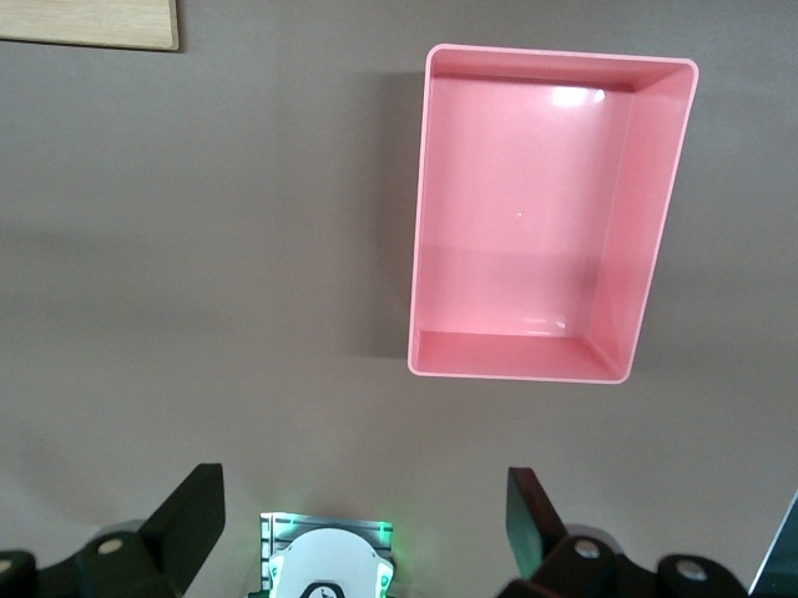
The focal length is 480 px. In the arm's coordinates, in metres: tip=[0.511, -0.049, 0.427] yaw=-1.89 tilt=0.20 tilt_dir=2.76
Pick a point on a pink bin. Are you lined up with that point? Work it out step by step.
Pink bin: pixel (645, 224)
Where the gripper would land: (392, 240)
Error right in the image ≈ 0.257 m
Error up in the image ≈ 0.028 m
Image right, in the arm's axes = (cos(yaw), sin(yaw)) = (cos(-1.89), sin(-1.89)) = (-0.314, -0.949)
Image up, in the arm's axes = (-sin(yaw), cos(yaw)) = (0.949, -0.314)
Move = error right × image right + error up × image up = 0.257 × (-0.314, -0.949) + 0.028 × (0.949, -0.314) = (-0.054, -0.253) m
Target = tip + move = (0.511, -0.049) + (-0.054, -0.253) = (0.457, -0.302) m
Length of the move = √((-0.054)² + (-0.253)²) = 0.259 m
Lined up (within 0.02 m)? 0.259 ≥ 0.02, so no
